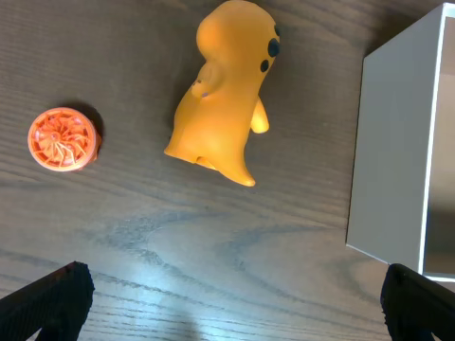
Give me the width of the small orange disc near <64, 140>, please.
0.052m
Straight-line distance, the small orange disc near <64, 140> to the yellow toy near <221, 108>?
0.131m
